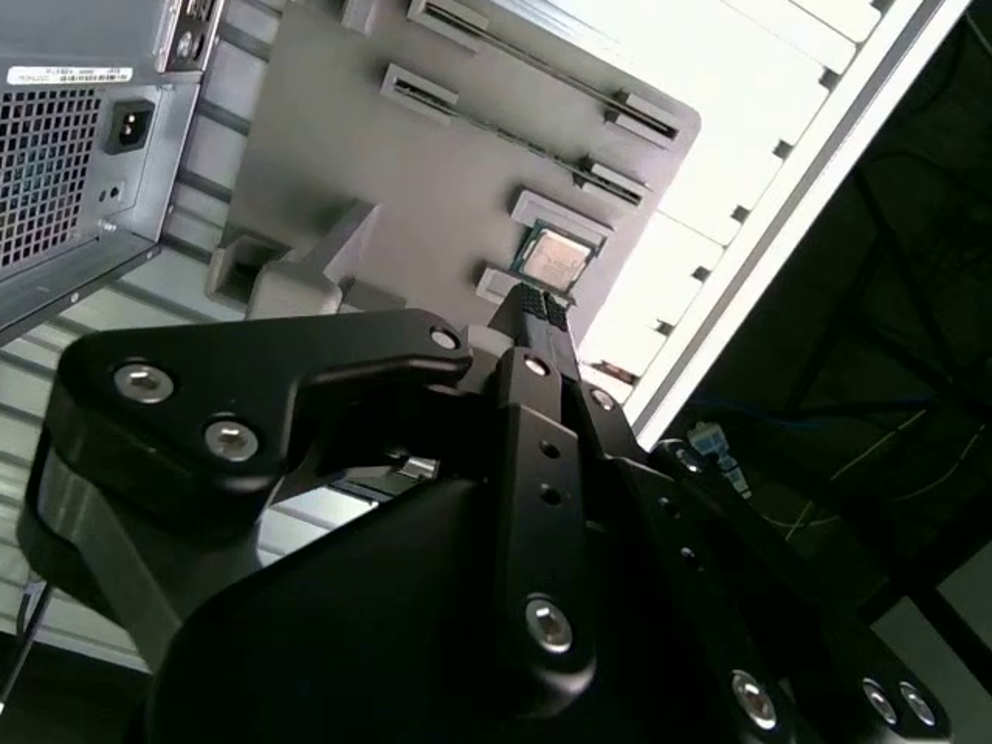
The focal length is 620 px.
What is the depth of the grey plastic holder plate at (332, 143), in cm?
33.1
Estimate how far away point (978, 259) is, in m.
1.20
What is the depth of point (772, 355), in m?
1.26
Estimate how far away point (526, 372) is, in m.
0.12
